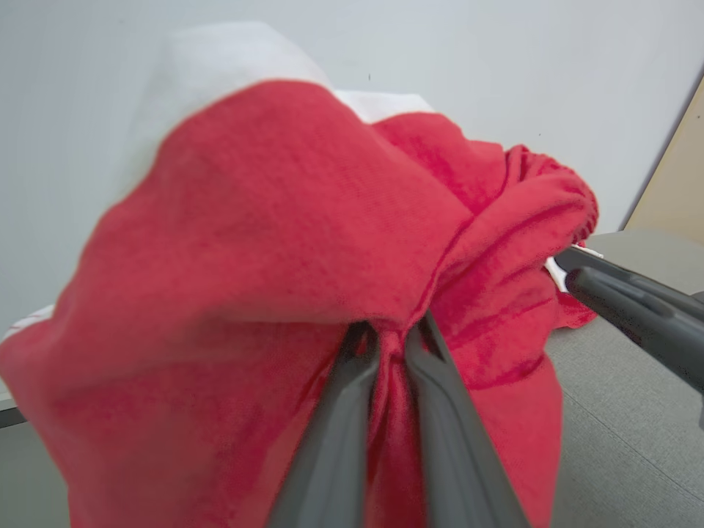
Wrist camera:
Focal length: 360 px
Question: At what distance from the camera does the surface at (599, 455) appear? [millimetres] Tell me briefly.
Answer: Close to 362 mm.

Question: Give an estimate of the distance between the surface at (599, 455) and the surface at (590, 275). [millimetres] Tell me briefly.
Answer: Around 367 mm.

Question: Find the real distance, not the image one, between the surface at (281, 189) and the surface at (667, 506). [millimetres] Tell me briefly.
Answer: That's roughly 489 mm.

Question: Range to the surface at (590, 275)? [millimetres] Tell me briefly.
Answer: Maybe 127 mm.

